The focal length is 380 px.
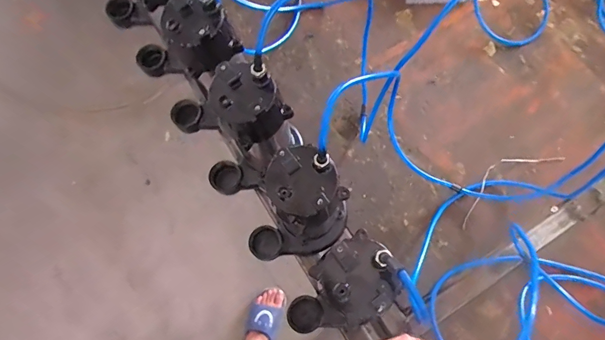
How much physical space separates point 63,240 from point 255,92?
133.7 cm

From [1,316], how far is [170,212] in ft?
2.231

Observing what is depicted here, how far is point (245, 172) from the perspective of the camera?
66.2cm

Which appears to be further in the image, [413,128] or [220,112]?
[413,128]

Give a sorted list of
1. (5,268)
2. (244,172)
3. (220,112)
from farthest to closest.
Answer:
(5,268) > (244,172) > (220,112)

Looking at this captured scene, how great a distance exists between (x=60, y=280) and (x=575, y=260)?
159.9cm

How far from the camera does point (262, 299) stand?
137.5 centimetres

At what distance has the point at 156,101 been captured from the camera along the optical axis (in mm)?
1691

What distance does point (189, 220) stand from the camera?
1.466 m

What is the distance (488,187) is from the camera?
0.667 metres

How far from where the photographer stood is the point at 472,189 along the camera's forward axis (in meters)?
0.672

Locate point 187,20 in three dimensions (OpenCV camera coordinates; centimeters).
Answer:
(-15.4, -20.0, 52.9)

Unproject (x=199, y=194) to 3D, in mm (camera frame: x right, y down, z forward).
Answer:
(-382, 93, 1457)

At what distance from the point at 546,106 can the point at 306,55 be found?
1.556 feet

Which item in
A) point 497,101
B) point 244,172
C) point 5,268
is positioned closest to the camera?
point 244,172

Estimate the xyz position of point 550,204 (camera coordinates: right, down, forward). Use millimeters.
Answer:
(440, 61, 663)

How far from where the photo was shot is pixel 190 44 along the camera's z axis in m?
0.522

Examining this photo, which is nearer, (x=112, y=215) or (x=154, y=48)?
(x=154, y=48)

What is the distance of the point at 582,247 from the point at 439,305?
0.892 ft

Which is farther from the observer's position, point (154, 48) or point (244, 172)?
point (154, 48)

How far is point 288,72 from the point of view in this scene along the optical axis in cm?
76.9

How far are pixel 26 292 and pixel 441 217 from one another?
1.497 m

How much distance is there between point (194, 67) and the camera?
0.547 m
